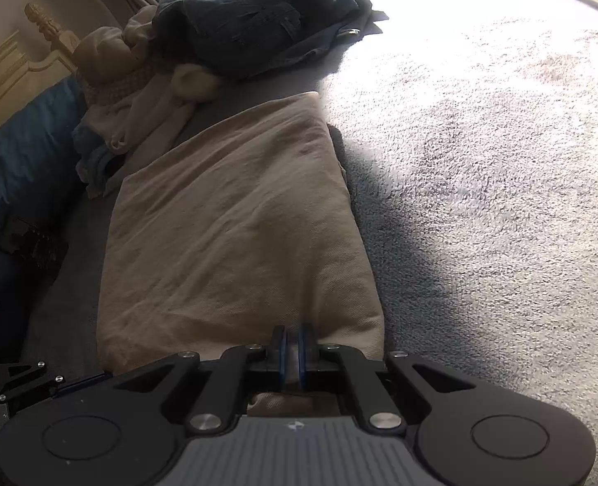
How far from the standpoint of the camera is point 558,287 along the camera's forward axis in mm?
116

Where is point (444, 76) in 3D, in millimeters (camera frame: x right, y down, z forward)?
(131, -153, 228)

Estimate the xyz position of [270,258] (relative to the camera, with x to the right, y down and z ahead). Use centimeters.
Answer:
(-1.6, 0.9, 17.1)

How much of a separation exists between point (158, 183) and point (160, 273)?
0.103 metres

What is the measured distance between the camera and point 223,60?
15.62 inches

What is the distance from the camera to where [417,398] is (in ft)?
0.211

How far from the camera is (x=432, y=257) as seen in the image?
0.160 meters

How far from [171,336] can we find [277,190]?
116 millimetres

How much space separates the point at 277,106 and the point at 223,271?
15.5 cm

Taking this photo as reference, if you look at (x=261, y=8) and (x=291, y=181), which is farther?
(x=261, y=8)

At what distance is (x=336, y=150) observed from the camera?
23.8cm

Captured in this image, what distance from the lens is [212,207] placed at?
21.9 centimetres

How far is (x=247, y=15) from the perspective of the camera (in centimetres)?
36.3

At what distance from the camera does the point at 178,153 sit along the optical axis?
0.269m

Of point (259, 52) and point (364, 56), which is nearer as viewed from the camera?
point (364, 56)

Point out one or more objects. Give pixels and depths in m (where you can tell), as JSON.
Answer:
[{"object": "dark blue cover", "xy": [18, 174]}, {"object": "beige garment", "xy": [224, 224], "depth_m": 0.203}, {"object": "carved headboard", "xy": [6, 63]}]

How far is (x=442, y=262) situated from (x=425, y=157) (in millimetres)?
78

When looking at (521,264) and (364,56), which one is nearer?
(521,264)
